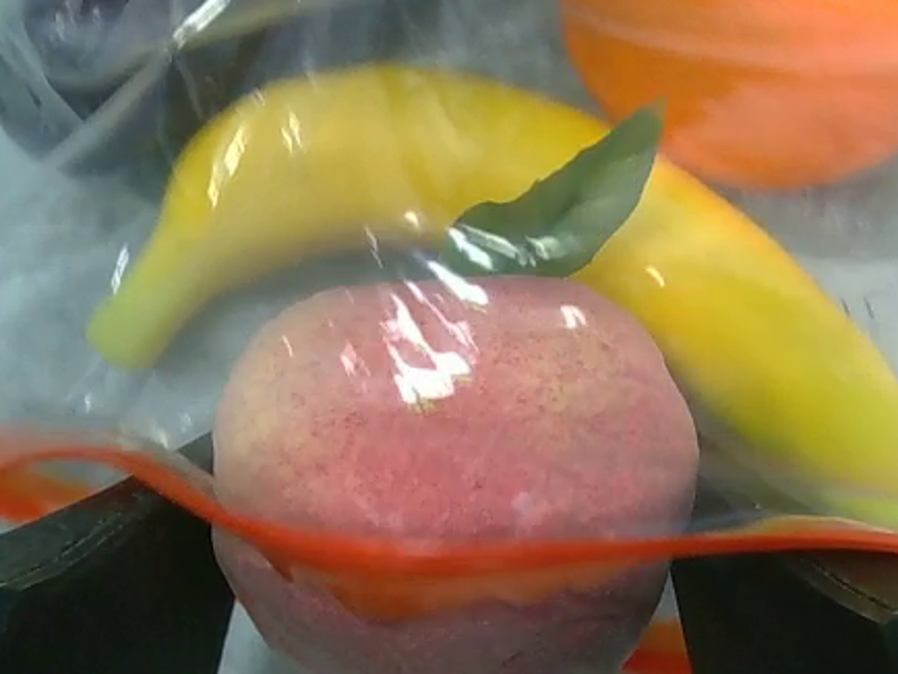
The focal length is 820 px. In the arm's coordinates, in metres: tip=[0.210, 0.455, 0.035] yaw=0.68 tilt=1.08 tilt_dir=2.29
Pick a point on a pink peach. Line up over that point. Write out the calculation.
Pink peach: at (450, 455)
Spot straight below the gripper: (457, 448)
Error right in the image ≈ 0.006 m
Error up in the image ≈ -0.006 m
Image right, in the arm's axes = (cos(yaw), sin(yaw)) = (cos(0.68), sin(0.68)) = (0.778, 0.629)
Image up, in the arm's axes = (-sin(yaw), cos(yaw)) = (-0.629, 0.778)
Move = error right × image right + error up × image up = 0.006 × (0.778, 0.629) + (-0.006) × (-0.629, 0.778) = (0.008, -0.001) m
New position = tip + move = (0.210, 0.455) + (0.008, -0.001) = (0.218, 0.454) m
Length of the move = √(0.008² + (-0.001)²) = 0.008 m
Lined up before moving (within 0.02 m)? 0.008 < 0.02, so yes
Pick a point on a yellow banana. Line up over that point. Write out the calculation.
Yellow banana: at (677, 280)
Spot straight below the gripper: (457, 448)
Error right in the image ≈ 0.039 m
Error up in the image ≈ 0.026 m
Image right, in the arm's axes = (cos(yaw), sin(yaw)) = (cos(0.68), sin(0.68)) = (0.778, 0.629)
Image up, in the arm's axes = (-sin(yaw), cos(yaw)) = (-0.629, 0.778)
Move = error right × image right + error up × image up = 0.039 × (0.778, 0.629) + 0.026 × (-0.629, 0.778) = (0.014, 0.045) m
New position = tip + move = (0.210, 0.455) + (0.014, 0.045) = (0.224, 0.500) m
Length of the move = √(0.014² + 0.045²) = 0.047 m
Lined up before moving (within 0.02 m)? 0.047 ≥ 0.02, so no
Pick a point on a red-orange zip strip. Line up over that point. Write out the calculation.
Red-orange zip strip: at (886, 536)
Spot straight below the gripper: (457, 448)
Error right in the image ≈ 0.056 m
Error up in the image ≈ -0.015 m
Image right, in the arm's axes = (cos(yaw), sin(yaw)) = (cos(0.68), sin(0.68)) = (0.778, 0.629)
Image up, in the arm's axes = (-sin(yaw), cos(yaw)) = (-0.629, 0.778)
Move = error right × image right + error up × image up = 0.056 × (0.778, 0.629) + (-0.015) × (-0.629, 0.778) = (0.053, 0.024) m
New position = tip + move = (0.210, 0.455) + (0.053, 0.024) = (0.263, 0.479) m
Length of the move = √(0.053² + 0.024²) = 0.058 m
Lined up before moving (within 0.02 m)? 0.058 ≥ 0.02, so no
